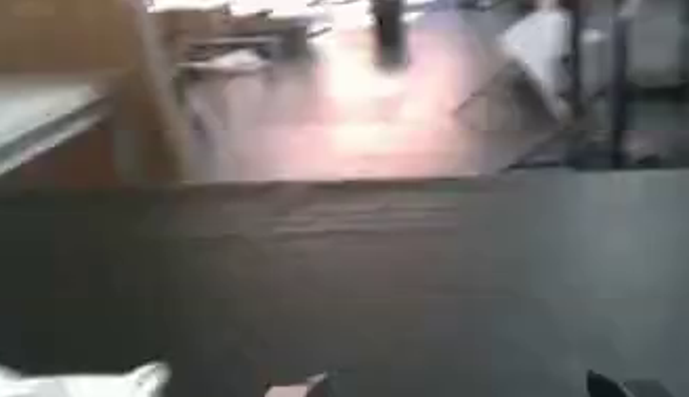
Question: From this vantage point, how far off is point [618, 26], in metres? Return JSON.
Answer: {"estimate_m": 2.004}

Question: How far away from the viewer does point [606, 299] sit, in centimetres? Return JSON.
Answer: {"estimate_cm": 41.6}

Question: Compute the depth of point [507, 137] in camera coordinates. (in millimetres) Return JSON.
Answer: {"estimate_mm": 3094}

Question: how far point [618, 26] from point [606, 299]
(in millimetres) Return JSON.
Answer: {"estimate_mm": 1818}

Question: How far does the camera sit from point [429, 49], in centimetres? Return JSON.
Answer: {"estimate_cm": 501.6}

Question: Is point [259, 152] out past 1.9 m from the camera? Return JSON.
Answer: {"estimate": true}

